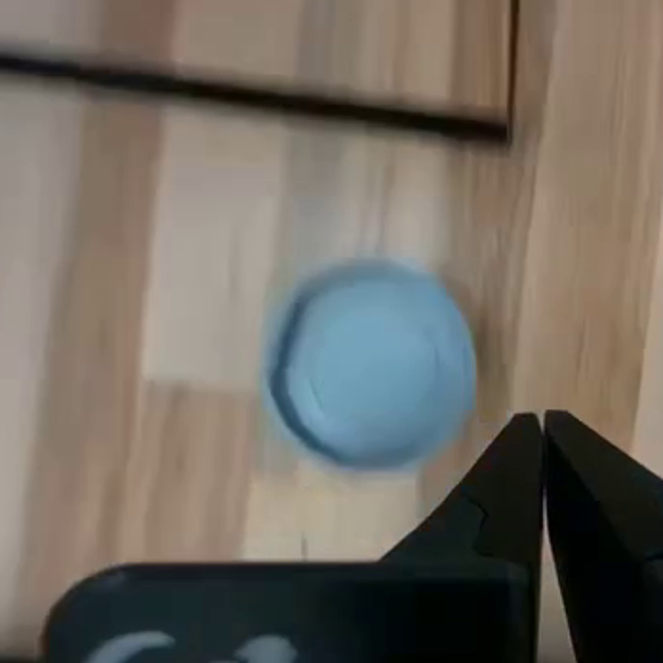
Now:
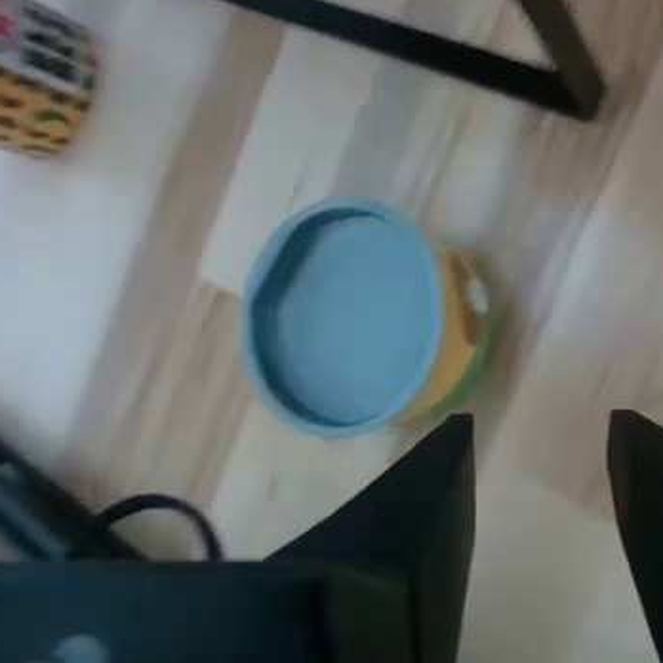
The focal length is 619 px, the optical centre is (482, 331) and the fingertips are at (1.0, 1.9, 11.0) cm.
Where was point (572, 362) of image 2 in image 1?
[550, 353]
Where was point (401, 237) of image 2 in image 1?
[402, 284]
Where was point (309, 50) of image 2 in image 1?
[200, 130]
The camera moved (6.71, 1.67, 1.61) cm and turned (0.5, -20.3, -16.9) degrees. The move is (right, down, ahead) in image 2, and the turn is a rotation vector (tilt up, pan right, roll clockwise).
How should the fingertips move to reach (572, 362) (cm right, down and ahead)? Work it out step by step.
Same point in image 1: (550, 353)
Lens distortion: small
Corrected for the turn = (550, 353) rotated by (-0.5, 20.3, 16.9) degrees = (776, 417)
Shift in x = 776 - 572 = 204 px
Pixels from centre = 776 - 482 = 294 px
Depth = (focal length · move right - pixels from centre · move ahead) / shift = (619 · 6.71 - 294 · 1.61) / 204 = (4153.49 - 473.34) / 204 = 3680.15 / 204 = 18.0 cm
Right of the camera = (x - centre x) · depth / focal length = (572 - 482) · 18.0 / 619 = 2.6 cm
Down from the camera = (y - centre y) · depth / focal length = (362 - 331) · 18.0 / 619 = 0.9 cm
From the fingertips = (right, down, depth) - fingertips = (2.6, 0.9, 18.0) - (1.0, 1.9, 11.0) = (1.6, -1.0, 7.0) cm
Between the fingers? no
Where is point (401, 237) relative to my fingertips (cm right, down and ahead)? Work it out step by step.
Same point in image 1: (402, 284)
Lens distortion: small
Corrected for the turn = (402, 284) rotated by (-0.5, 20.3, 16.9) degrees = (638, 300)
Shift in x = 638 - 401 = 237 px
Pixels from centre = 638 - 482 = 156 px
Depth = (focal length · move right - pixels from centre · move ahead) / shift = (619 · 6.71 - 156 · 1.61) / 237 = (4153.49 - 251.16) / 237 = 3902.33 / 237 = 16.5 cm
Right of the camera = (x - centre x) · depth / focal length = (401 - 482) · 16.5 / 619 = -2.2 cm
Down from the camera = (y - centre y) · depth / focal length = (237 - 331) · 16.5 / 619 = -2.5 cm
From the fingertips = (right, down, depth) - fingertips = (-2.2, -2.5, 16.5) - (1.0, 1.9, 11.0) = (-3.2, -4.4, 5.5) cm
Between the fingers? no
